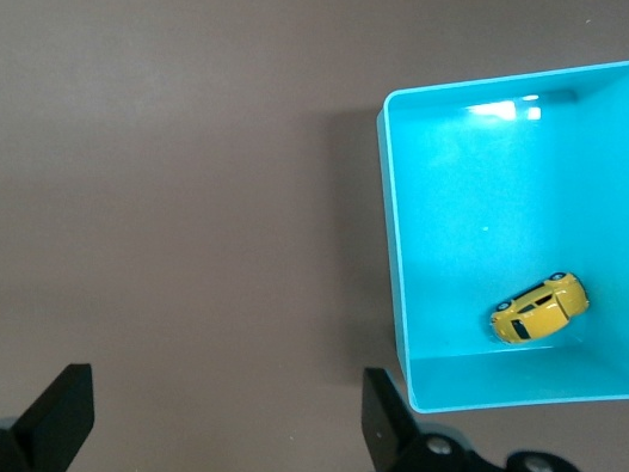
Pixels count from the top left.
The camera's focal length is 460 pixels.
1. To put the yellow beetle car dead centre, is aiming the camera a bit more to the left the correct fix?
no
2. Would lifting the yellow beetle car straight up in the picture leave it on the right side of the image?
yes
